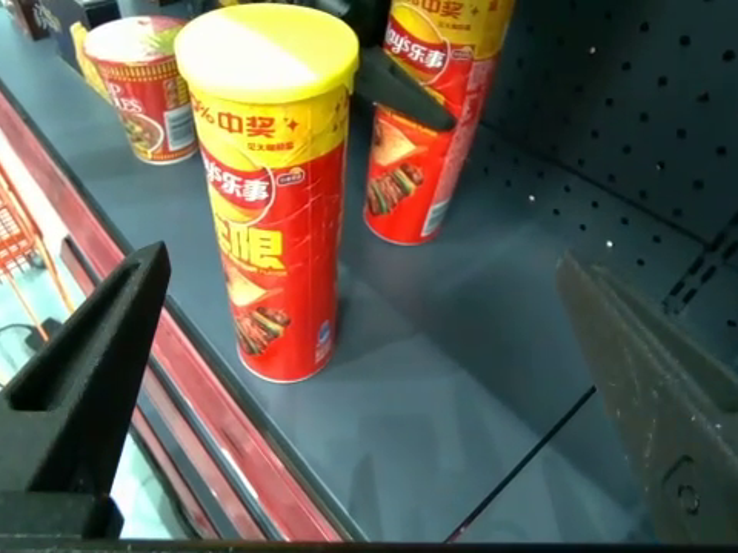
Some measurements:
Q: How far apart, point to point, are point <438, 498> and the held can seen at <432, 154>? [mm] Reply in plain English.
A: Just about 224 mm.
Q: So which is further, point <591, 489> or the held can seen at <432, 154>? Reply in plain English.
A: The held can seen at <432, 154> is more distant.
Q: Depth ordering question: point <251, 255> in front of point <411, 54> relative to the camera? Return a boolean.
A: True
Q: Guess how far point <686, 71> is from the lens. [mm] Reply in plain English.
A: It's roughly 330 mm from the lens.
Q: distance from camera to point <62, 100>? [mm] Reply in plain English.
A: Looks like 530 mm.
